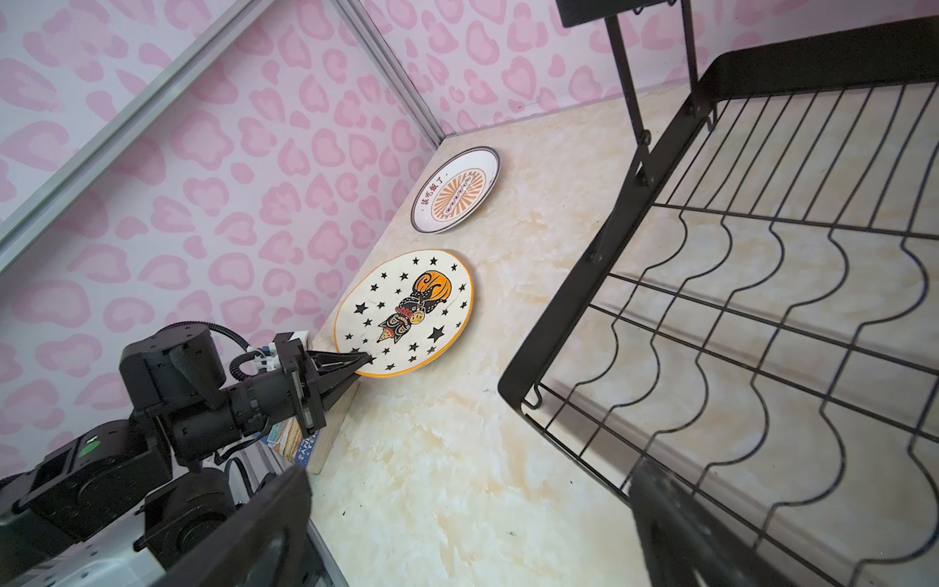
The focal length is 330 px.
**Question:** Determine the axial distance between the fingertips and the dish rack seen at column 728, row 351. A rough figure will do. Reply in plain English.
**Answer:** 15 cm more.

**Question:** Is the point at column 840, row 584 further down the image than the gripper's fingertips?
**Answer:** Yes.

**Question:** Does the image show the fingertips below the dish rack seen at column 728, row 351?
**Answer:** Yes.

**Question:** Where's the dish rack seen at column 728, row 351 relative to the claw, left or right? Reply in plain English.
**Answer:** Should be right.

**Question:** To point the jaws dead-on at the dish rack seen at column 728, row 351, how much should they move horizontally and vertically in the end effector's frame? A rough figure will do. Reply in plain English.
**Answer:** It's 21 cm to the right and 7 cm down in the gripper's frame.

